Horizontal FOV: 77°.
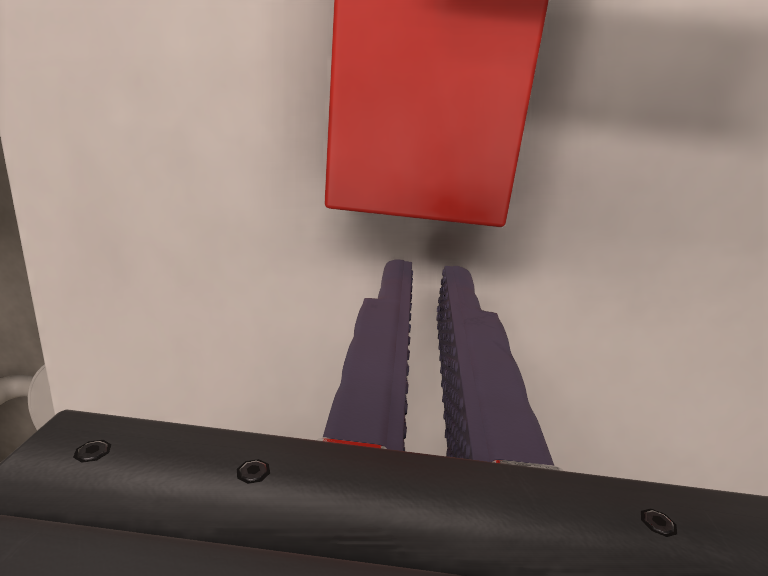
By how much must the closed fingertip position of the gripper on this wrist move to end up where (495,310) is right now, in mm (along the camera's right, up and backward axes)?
(39, -11, -37)

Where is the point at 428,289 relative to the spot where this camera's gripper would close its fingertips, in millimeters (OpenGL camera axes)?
(5, 0, -35)

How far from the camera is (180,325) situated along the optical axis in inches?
10.24

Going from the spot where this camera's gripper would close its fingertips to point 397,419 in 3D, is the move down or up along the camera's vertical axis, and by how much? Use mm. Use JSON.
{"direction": "down", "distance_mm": 28}

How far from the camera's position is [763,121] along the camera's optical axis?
204mm

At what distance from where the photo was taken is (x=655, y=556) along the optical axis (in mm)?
63

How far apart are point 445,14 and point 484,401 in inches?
4.93

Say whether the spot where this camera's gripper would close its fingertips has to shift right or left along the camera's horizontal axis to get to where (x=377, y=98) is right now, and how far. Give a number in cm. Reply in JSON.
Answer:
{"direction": "left", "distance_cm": 2.0}

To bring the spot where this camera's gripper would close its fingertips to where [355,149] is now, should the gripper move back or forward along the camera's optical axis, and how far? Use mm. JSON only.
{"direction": "back", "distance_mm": 32}

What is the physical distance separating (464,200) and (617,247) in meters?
0.094

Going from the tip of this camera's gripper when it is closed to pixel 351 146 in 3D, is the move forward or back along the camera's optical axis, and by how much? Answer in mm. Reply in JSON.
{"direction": "back", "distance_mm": 32}

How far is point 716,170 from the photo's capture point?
0.697 ft

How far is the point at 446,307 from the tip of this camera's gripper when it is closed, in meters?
0.040

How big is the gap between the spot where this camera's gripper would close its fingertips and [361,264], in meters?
0.045

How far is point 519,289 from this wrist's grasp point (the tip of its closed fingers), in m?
0.059

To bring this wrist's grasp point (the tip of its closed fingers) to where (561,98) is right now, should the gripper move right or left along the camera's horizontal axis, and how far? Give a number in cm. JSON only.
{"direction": "right", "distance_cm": 5.8}

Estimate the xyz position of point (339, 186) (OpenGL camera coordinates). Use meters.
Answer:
(-0.017, 0.038, -0.181)

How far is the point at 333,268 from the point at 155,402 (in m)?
0.137

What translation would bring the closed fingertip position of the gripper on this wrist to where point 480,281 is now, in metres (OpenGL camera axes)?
(0.030, 0.004, -0.031)

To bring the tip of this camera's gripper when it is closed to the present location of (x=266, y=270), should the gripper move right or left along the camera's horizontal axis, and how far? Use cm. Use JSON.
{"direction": "left", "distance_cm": 7.7}
